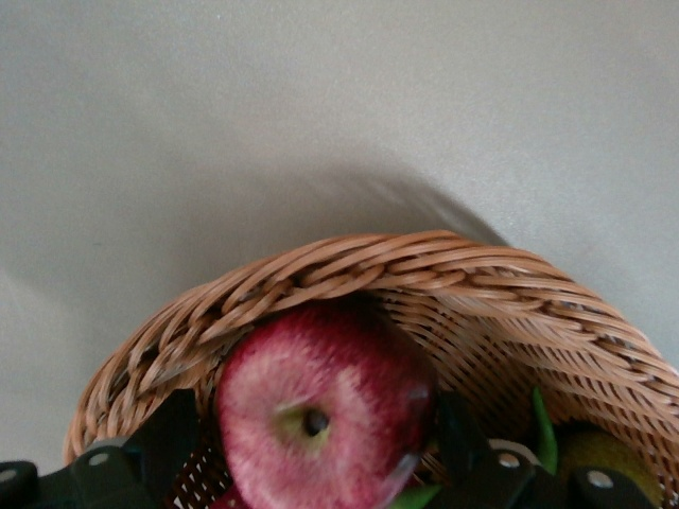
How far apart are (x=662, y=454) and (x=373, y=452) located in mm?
156

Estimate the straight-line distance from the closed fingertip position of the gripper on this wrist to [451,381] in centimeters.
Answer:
8.0

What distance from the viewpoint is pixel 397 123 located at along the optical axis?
173 millimetres

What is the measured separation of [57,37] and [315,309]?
0.473 feet

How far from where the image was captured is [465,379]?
0.210m

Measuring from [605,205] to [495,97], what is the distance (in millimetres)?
75

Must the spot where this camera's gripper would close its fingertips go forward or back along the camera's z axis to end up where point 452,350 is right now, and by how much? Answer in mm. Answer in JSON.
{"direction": "forward", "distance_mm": 38}

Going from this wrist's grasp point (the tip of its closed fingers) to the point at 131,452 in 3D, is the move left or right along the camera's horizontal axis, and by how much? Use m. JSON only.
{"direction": "left", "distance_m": 0.049}

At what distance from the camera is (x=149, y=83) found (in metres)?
0.163

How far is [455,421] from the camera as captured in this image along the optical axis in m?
0.128

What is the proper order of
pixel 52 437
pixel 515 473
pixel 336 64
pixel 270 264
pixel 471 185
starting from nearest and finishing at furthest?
pixel 515 473
pixel 270 264
pixel 336 64
pixel 471 185
pixel 52 437

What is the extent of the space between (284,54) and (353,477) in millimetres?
152

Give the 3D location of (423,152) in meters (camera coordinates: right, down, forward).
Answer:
(0.035, -0.046, 0.178)

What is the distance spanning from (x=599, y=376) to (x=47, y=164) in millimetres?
244

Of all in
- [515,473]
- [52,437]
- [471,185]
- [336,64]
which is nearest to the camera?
[515,473]

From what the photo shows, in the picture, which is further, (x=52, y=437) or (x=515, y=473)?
(x=52, y=437)

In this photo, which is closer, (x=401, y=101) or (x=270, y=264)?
(x=270, y=264)

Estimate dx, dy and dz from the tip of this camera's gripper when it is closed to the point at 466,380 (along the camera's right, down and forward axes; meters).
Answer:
(0.074, 0.000, 0.046)

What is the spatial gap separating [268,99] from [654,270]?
203 mm

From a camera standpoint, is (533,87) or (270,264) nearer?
(270,264)

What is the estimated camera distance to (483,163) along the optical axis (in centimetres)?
18.1

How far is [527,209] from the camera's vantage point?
18.9cm

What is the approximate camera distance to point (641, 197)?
19.0cm

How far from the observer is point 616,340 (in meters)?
0.146

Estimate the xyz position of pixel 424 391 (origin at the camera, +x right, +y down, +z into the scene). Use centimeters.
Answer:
(2.6, 4.2, 12.9)

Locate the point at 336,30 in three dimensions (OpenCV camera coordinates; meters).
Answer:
(-0.002, -0.089, 0.160)

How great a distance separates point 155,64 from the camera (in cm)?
16.0
